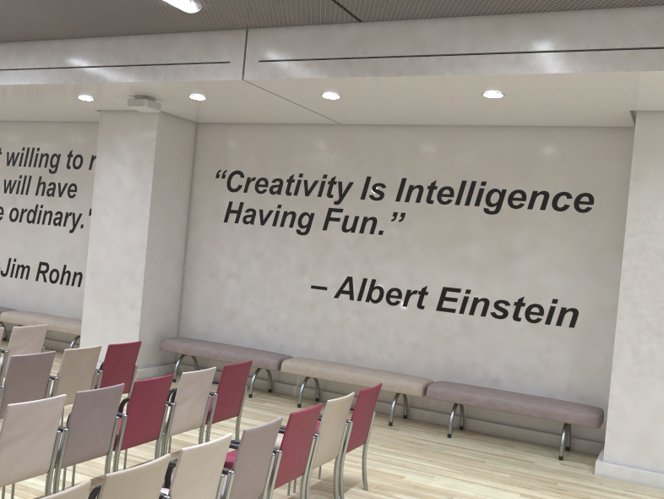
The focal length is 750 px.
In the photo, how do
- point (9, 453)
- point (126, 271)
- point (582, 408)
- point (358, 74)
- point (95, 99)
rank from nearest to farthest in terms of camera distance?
point (9, 453) → point (358, 74) → point (582, 408) → point (95, 99) → point (126, 271)

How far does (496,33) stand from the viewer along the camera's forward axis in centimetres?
630

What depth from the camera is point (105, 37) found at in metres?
8.12

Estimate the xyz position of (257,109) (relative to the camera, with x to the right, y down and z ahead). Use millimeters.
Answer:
(-893, -1668, 8935)

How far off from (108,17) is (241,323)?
14.3 ft

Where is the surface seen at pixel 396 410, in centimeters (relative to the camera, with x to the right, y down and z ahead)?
(77, 193, 900)

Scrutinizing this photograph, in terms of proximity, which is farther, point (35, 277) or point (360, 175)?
point (35, 277)

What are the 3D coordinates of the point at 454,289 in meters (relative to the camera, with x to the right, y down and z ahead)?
(1.44, 0.47, 8.81)

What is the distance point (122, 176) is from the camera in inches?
390

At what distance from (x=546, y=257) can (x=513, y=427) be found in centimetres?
193

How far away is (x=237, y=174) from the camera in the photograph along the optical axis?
10.2 metres

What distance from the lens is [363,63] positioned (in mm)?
6802

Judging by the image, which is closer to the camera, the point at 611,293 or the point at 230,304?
the point at 611,293

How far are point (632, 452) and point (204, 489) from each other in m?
4.82

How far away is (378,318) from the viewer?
9210 millimetres

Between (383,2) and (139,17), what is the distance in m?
2.53

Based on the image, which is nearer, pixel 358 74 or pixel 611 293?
pixel 358 74

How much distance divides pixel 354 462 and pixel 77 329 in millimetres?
5334

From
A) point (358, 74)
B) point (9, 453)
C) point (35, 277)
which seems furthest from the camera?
point (35, 277)

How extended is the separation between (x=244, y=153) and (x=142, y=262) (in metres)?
1.99

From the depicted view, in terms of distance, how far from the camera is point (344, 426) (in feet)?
18.2

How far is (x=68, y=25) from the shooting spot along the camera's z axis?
7.80 metres

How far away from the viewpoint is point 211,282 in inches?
404
